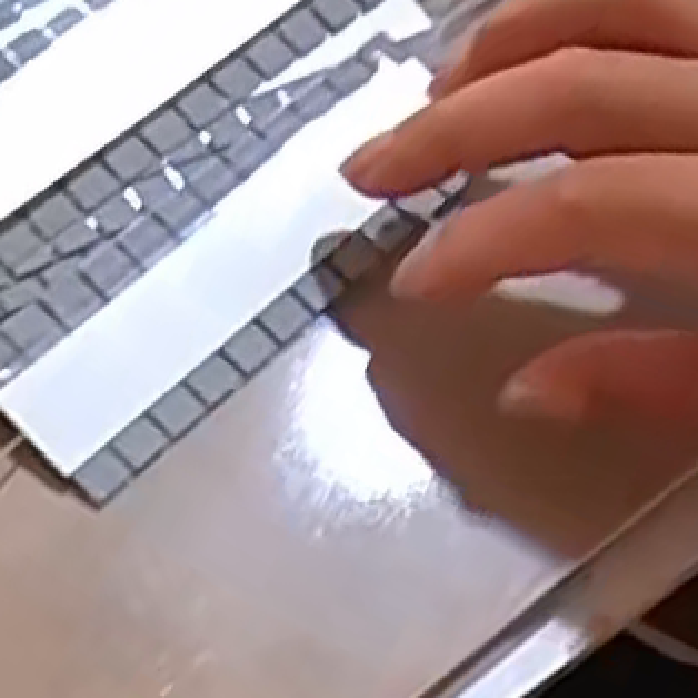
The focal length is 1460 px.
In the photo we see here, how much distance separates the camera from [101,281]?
0.983ft

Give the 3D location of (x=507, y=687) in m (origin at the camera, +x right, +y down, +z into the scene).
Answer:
(0.031, 0.066, 0.285)

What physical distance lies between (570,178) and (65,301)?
10.3cm

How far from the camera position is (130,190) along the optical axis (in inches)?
12.09

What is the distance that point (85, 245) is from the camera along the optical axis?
0.985 feet

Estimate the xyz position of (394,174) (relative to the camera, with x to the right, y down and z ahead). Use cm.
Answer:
(0.9, -3.5, 29.6)

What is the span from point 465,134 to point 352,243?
41 mm

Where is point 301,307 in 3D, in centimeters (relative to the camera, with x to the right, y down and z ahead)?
(-1.0, -0.9, 30.8)

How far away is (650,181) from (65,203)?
0.387ft

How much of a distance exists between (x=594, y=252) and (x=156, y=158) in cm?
9.8

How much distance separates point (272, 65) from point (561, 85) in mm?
77

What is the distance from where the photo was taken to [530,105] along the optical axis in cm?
28.0

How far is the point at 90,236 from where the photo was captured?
30.1 centimetres

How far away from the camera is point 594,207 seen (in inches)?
10.44

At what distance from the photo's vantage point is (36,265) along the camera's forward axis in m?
0.296

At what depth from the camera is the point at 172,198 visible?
31.0 centimetres

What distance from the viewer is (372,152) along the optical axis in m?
0.299
